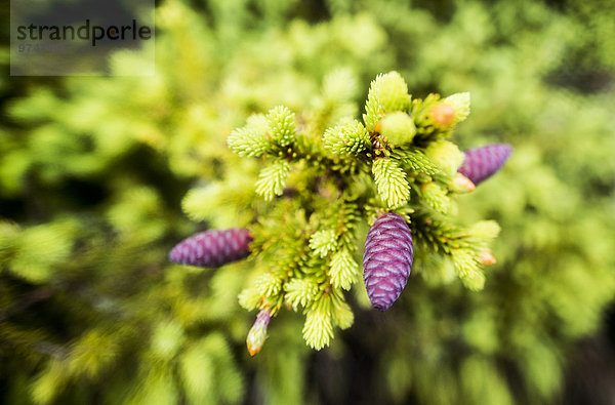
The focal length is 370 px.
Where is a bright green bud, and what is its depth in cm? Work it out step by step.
Position in the image: (385, 97)
Edge pixels: (365, 125), (402, 77)
Apparent span = sqrt((402 - 365)**2 + (125 - 77)**2) = 61 px
Real span ~ 2.4 cm
Distance = focal length * real span / apparent span = 370 * 2.4 / 61 = 14.6 cm
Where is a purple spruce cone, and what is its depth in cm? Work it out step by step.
Position in the image: (386, 259)
Edge pixels: (380, 310), (392, 212)
Apparent span = sqrt((392 - 380)**2 + (310 - 212)**2) = 99 px
Real span ~ 3.7 cm
Distance = focal length * real span / apparent span = 370 * 3.7 / 99 = 13.8 cm
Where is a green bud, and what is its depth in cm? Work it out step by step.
Position in the image: (346, 138)
Edge pixels: (323, 142), (368, 136)
Apparent span = sqrt((368 - 323)**2 + (142 - 136)**2) = 45 px
Real span ~ 1.8 cm
Distance = focal length * real span / apparent span = 370 * 1.8 / 45 = 14.8 cm
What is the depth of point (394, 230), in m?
0.145
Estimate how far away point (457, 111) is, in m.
0.147
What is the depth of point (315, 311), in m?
0.154
